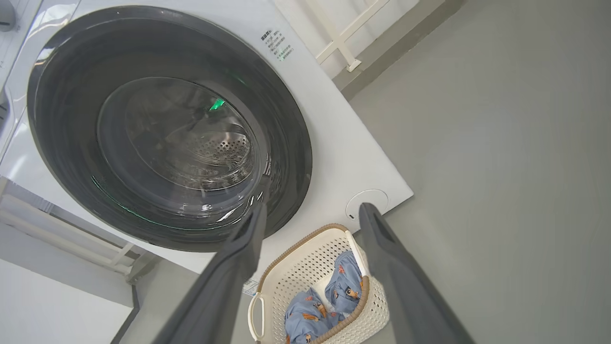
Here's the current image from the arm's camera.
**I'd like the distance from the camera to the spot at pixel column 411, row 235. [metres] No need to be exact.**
0.52 metres

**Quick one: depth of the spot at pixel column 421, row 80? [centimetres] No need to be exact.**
85 centimetres

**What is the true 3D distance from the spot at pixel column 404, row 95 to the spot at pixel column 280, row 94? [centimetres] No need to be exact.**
68 centimetres

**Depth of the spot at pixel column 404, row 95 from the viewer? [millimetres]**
864 millimetres

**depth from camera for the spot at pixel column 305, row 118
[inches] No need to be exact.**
16 inches

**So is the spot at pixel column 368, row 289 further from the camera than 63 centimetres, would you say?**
No

